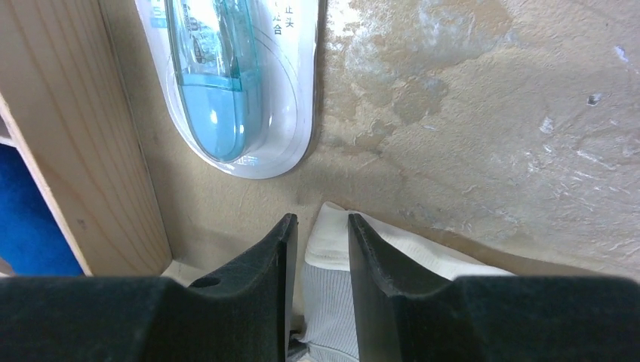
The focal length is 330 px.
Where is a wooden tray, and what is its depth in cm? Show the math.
Pixel: (83, 151)
Endpoints: (20, 154), (132, 122)
Size in the image = √((132 − 20)² + (154 − 122)²) = 116 px
Real size ≈ 4.7 cm
Distance from the camera = focal length × real size / size in the image = 330 × 4.7 / 116 = 13.4 cm
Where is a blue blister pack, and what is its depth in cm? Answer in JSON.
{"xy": [227, 84], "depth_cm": 11.4}
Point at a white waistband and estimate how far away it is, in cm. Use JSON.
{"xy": [333, 250], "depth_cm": 16.9}
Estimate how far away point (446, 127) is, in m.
0.118
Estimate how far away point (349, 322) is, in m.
0.199
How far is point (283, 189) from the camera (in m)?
0.158
